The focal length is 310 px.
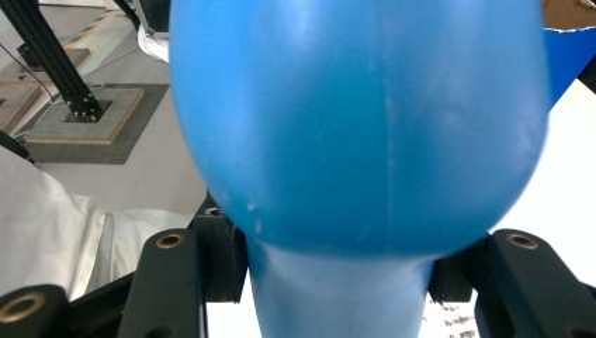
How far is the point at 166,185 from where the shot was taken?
1.216m

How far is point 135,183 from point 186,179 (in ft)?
0.668

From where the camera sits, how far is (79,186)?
48.34 inches

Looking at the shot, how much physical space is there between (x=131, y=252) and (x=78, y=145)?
4.073ft

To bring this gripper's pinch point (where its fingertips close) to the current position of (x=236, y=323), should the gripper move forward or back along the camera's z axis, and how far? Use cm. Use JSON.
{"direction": "forward", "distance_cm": 14.8}

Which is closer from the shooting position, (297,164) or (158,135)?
(297,164)

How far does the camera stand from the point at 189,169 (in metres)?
1.270

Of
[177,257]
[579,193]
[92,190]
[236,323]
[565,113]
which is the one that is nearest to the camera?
[177,257]

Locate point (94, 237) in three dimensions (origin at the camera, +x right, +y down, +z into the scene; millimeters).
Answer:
(-285, 96, 427)

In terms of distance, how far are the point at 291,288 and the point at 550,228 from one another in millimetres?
364

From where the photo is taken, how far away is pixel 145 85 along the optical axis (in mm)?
1707

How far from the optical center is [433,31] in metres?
0.037

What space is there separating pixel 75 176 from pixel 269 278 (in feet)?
4.928

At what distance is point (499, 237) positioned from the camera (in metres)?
0.070

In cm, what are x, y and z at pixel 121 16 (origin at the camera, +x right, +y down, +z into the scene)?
(-137.9, -119.4, 237.8)

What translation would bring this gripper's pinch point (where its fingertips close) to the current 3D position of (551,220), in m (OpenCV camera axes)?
(0.261, 0.048, 0.210)

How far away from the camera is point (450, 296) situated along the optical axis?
0.262 feet

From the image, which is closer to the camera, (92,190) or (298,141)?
(298,141)

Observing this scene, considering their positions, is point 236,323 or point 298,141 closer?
point 298,141

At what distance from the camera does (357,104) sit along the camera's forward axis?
0.039 m

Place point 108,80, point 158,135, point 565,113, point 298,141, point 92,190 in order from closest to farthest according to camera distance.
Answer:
point 298,141, point 565,113, point 92,190, point 158,135, point 108,80

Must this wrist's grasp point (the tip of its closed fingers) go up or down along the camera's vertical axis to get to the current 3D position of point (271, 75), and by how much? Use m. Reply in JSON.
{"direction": "up", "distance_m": 0.019}

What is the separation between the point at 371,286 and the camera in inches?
2.41

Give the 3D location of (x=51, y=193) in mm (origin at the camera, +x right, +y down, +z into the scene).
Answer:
(-346, 35, 427)

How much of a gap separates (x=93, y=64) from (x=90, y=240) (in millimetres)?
1906

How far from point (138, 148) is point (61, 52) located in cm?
50.6

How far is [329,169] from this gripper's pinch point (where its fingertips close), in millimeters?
70
